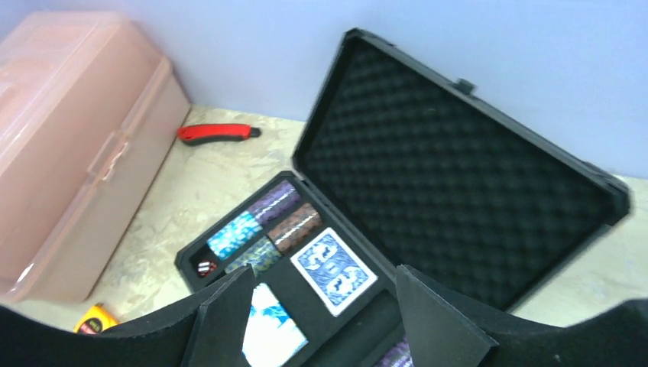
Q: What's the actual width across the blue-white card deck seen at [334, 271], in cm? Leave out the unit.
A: 9.1
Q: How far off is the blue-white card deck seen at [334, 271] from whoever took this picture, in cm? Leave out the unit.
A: 40.7
